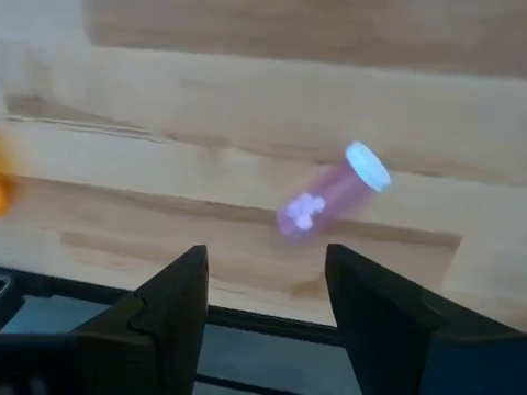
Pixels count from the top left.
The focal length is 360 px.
How far left or right of the fingertips is the pink bottle at (333, 191)? A rough figure will do. Spell it out.
Answer: Right by five centimetres
Give the along-axis distance from the fingertip plane to the pink bottle at (333, 191). A rough figure will do. Spell it out.
Answer: Ten centimetres
